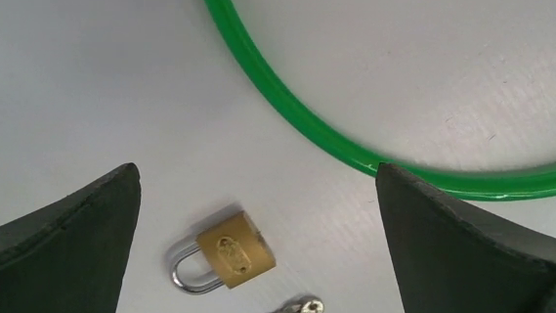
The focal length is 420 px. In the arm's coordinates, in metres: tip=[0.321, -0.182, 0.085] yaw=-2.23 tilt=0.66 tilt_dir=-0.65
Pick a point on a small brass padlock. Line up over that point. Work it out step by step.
Small brass padlock: at (231, 243)
Spot straight below the gripper: (261, 123)
Offset right in the picture ~ -0.017 m
Offset up in the picture ~ -0.065 m
Picture right, in the arm's axes = (cos(yaw), sin(yaw)) = (cos(-2.23), sin(-2.23)) = (-0.612, -0.790)
Picture up, in the arm's axes = (-sin(yaw), cos(yaw)) = (0.790, -0.612)
Move = offset right * picture right + offset up * picture up = -0.017 * (-0.612, -0.790) + (-0.065) * (0.790, -0.612) = (-0.041, 0.053) m
Goal = tip + move = (0.321, -0.182) + (-0.041, 0.053) = (0.280, -0.129) m
Length of the move = sqrt((-0.041)**2 + 0.053**2) = 0.067 m
Lined up already (within 0.02 m)? 0.067 >= 0.02, so no
